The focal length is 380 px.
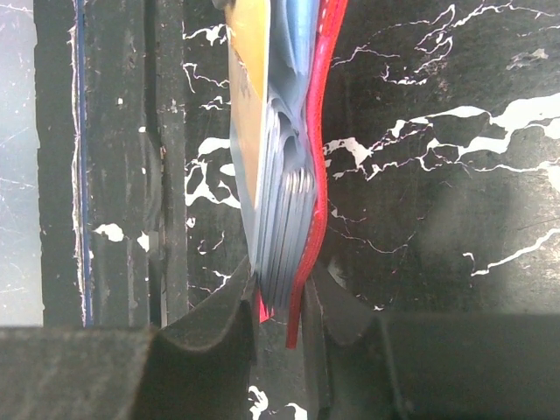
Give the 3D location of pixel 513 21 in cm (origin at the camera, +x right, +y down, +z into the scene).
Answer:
(9.1, -7.3, 14.5)

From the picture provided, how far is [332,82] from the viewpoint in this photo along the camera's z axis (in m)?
0.18

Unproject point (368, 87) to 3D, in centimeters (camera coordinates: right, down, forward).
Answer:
(4.1, -5.7, 17.4)

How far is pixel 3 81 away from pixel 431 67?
35.0cm

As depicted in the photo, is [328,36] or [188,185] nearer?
[328,36]

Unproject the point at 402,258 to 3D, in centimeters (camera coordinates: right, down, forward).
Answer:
(5.5, 2.2, 16.8)

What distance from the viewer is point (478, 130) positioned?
15.2 cm

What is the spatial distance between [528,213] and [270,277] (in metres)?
0.10

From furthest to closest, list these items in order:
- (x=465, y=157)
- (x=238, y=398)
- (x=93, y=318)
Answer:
(x=93, y=318), (x=465, y=157), (x=238, y=398)

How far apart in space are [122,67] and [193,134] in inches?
3.30

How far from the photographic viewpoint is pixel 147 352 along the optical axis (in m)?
0.03

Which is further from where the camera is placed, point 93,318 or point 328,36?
point 93,318

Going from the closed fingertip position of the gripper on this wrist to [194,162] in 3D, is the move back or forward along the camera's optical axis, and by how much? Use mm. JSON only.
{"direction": "forward", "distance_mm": 78}

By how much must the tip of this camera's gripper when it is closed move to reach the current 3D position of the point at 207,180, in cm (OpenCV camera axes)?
(-4.3, -3.8, 7.3)

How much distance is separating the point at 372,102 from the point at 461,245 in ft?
0.24

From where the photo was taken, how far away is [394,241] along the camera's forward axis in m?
0.17

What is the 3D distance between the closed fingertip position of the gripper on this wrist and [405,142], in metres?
0.08

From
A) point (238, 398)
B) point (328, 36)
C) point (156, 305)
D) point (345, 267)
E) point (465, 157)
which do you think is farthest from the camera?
point (156, 305)

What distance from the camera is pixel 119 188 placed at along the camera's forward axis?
265 mm

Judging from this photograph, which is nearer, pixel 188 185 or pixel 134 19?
pixel 188 185

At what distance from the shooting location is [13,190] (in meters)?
0.33

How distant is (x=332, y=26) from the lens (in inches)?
3.29

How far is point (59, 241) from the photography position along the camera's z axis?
11.58 inches

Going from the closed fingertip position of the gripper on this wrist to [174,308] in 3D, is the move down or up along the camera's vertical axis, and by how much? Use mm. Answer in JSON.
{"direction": "down", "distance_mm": 42}

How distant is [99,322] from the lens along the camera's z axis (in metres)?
0.28

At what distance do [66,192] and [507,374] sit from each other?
0.32 meters
